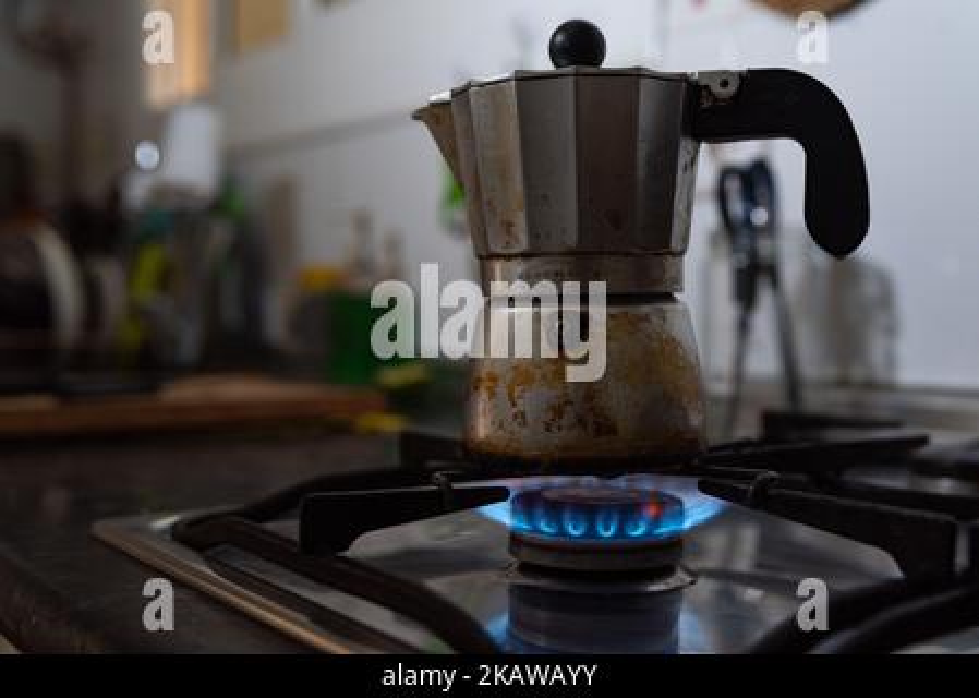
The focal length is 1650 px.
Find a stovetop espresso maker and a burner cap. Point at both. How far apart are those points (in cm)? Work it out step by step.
Stovetop espresso maker: pixel (618, 230), depth ≈ 68.7 cm
Burner cap: pixel (596, 528), depth ≈ 64.3 cm
Difference across the image ≈ 12.0 cm
Depth difference = 68.7 - 64.3 = 4.4 cm
Straight-line distance = √(difference across the image² + depth difference²) = √(12.0² + 4.4²) = 12.8 cm
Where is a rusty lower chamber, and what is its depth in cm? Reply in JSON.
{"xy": [600, 406], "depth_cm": 67.3}
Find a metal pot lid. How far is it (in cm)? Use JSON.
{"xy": [567, 62], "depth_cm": 69.9}
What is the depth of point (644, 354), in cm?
67.9
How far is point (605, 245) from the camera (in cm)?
68.5
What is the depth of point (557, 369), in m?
0.68
